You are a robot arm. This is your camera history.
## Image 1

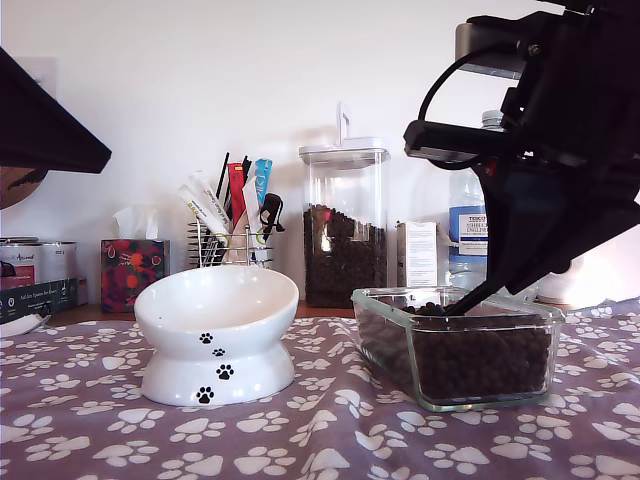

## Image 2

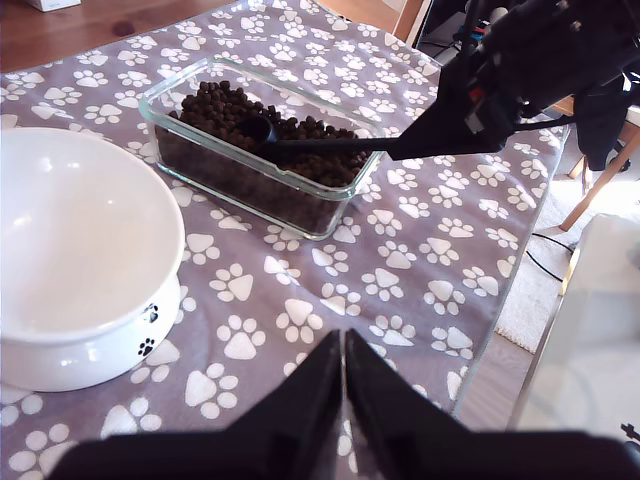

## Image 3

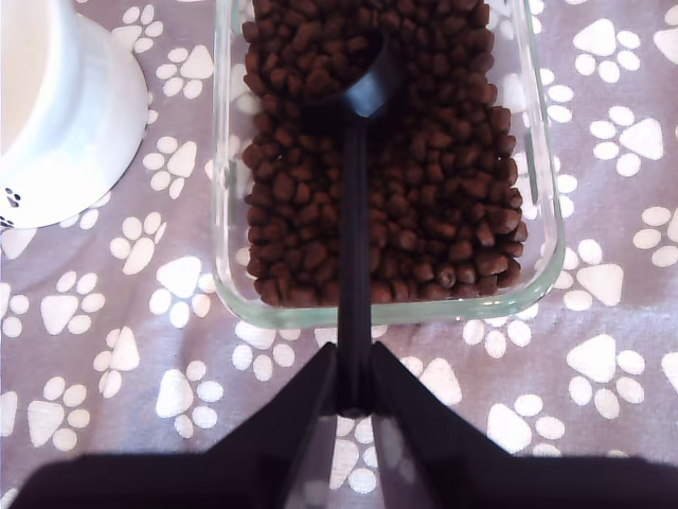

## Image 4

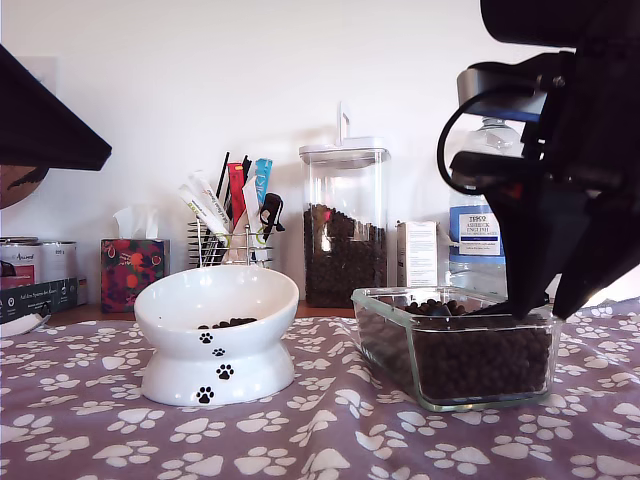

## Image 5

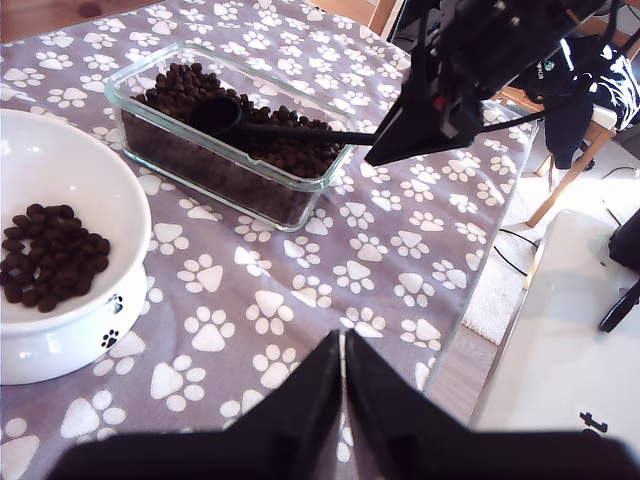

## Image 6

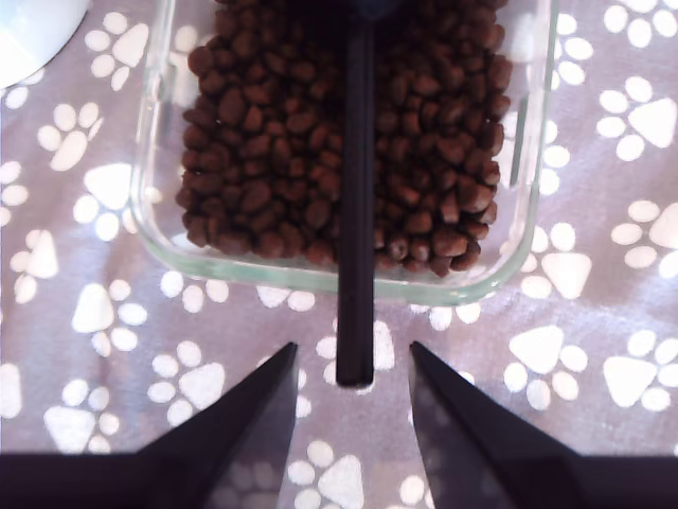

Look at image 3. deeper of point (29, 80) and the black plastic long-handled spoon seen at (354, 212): point (29, 80)
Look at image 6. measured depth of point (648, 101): 7.6 inches
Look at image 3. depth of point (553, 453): 7.6 inches
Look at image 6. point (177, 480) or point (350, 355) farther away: point (350, 355)
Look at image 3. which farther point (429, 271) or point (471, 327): point (471, 327)
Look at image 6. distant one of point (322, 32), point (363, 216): point (322, 32)
